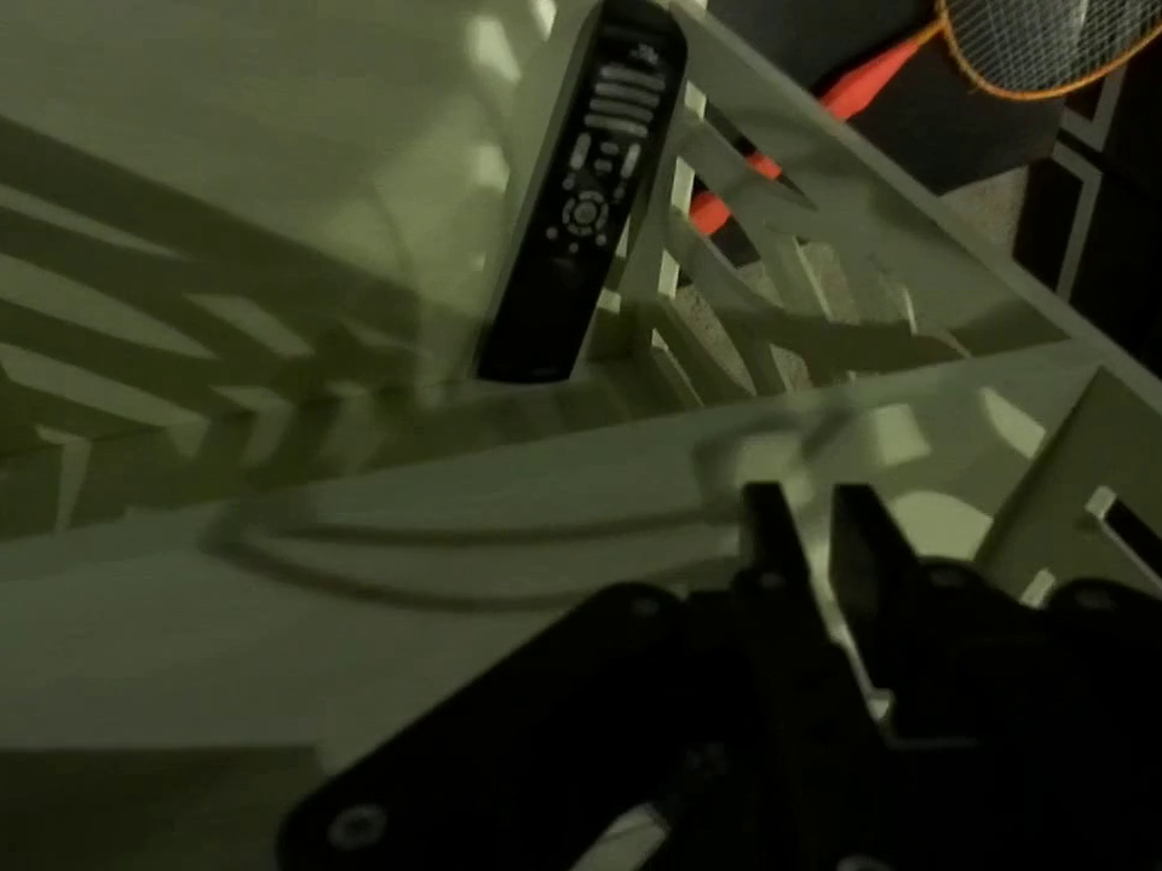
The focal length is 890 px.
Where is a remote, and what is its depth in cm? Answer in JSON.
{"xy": [586, 195], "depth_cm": 48.5}
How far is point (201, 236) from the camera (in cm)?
44.2
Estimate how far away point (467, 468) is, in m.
0.193
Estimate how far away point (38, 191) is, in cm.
40.1
